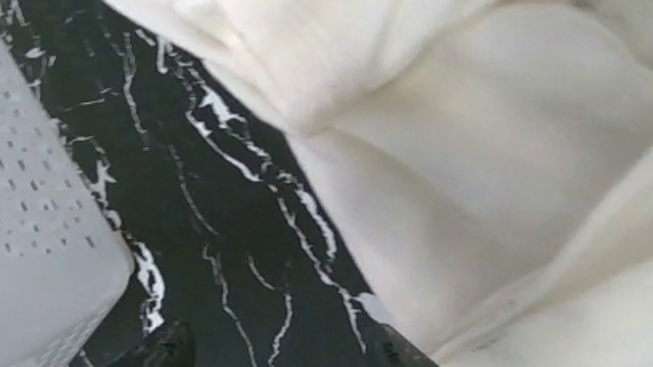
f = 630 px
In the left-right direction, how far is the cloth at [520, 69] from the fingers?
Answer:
Taken left-right from the claw, the cloth at [520, 69] is located 58 mm right.
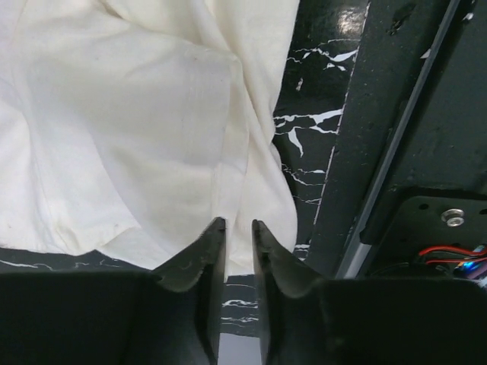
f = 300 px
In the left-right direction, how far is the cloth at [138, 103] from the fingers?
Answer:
Taken left-right from the claw, the cloth at [138, 103] is located 57 mm left.
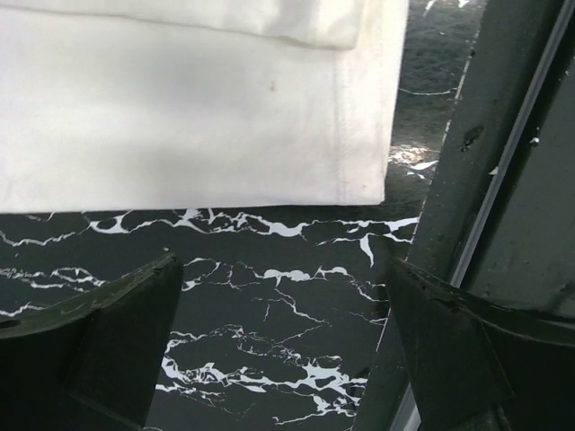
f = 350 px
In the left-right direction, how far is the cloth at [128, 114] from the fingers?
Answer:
Taken left-right from the claw, the cloth at [128, 114] is located 80 mm left.
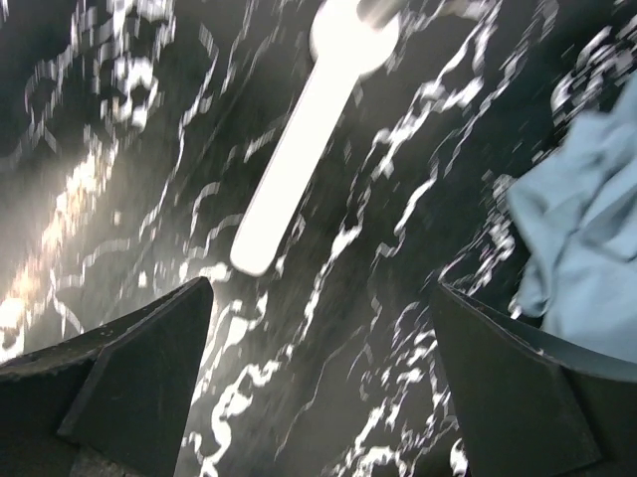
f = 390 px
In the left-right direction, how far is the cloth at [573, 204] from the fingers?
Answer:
Taken left-right from the claw, the cloth at [573, 204] is located 219 mm right.
